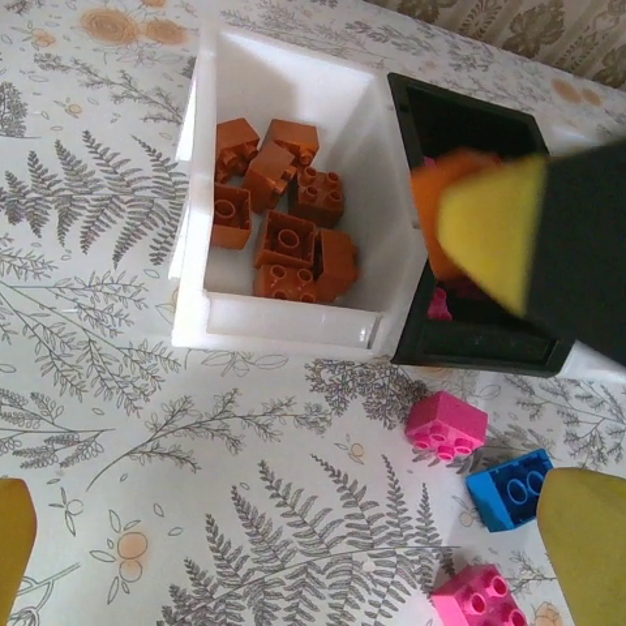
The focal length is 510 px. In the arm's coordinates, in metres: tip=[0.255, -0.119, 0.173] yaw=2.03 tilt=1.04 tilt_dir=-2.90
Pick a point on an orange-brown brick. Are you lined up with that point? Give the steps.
Orange-brown brick: at (275, 281)
Spot straight below the gripper: (158, 569)
Gap right in the image ≈ 0.045 m
Gap up in the image ≈ 0.145 m
Image right, in the arm's axes = (cos(yaw), sin(yaw)) = (cos(2.03), sin(2.03)) = (-0.443, 0.896)
Image up, in the arm's axes = (-sin(yaw), cos(yaw)) = (-0.896, -0.443)
Move = gap right × image right + gap up × image up = 0.045 × (-0.443, 0.896) + 0.145 × (-0.896, -0.443) = (-0.150, -0.024) m
Goal = tip + move = (0.255, -0.119) + (-0.150, -0.024) = (0.105, -0.143) m
Length of the move = √((-0.150)² + (-0.024)²) = 0.152 m
Lined up (within 0.02 m)? 0.152 ≥ 0.02, so no
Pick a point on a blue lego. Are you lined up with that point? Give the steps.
Blue lego: at (504, 492)
Spot straight below the gripper: (158, 569)
Gap right in the image ≈ 0.179 m
Gap up in the image ≈ 0.040 m
Image right, in the arm's axes = (cos(yaw), sin(yaw)) = (cos(2.03), sin(2.03)) = (-0.443, 0.896)
Image up, in the arm's axes = (-sin(yaw), cos(yaw)) = (-0.896, -0.443)
Move = gap right × image right + gap up × image up = 0.179 × (-0.443, 0.896) + 0.040 × (-0.896, -0.443) = (-0.115, 0.143) m
Goal = tip + move = (0.255, -0.119) + (-0.115, 0.143) = (0.140, 0.024) m
Length of the move = √((-0.115)² + 0.143²) = 0.184 m
Lined up (within 0.02 m)? 0.184 ≥ 0.02, so no
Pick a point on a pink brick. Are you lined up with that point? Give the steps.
Pink brick: at (446, 427)
Spot straight below the gripper: (158, 569)
Gap right in the image ≈ 0.140 m
Gap up in the image ≈ 0.069 m
Image right, in the arm's axes = (cos(yaw), sin(yaw)) = (cos(2.03), sin(2.03)) = (-0.443, 0.896)
Image up, in the arm's axes = (-sin(yaw), cos(yaw)) = (-0.896, -0.443)
Move = gap right × image right + gap up × image up = 0.140 × (-0.443, 0.896) + 0.069 × (-0.896, -0.443) = (-0.124, 0.095) m
Goal = tip + move = (0.255, -0.119) + (-0.124, 0.095) = (0.131, -0.024) m
Length of the move = √((-0.124)² + 0.095²) = 0.156 m
Lined up (within 0.02 m)? 0.156 ≥ 0.02, so no
